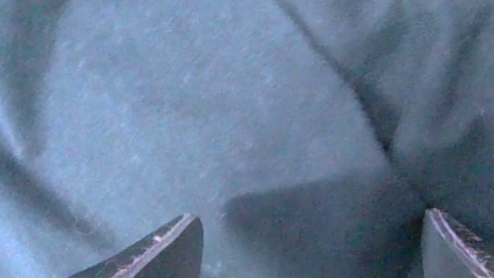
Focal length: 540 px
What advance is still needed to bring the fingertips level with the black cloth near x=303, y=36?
Around 3.8 centimeters
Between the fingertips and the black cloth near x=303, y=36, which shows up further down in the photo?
The fingertips
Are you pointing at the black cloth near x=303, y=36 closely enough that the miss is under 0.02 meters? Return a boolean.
False
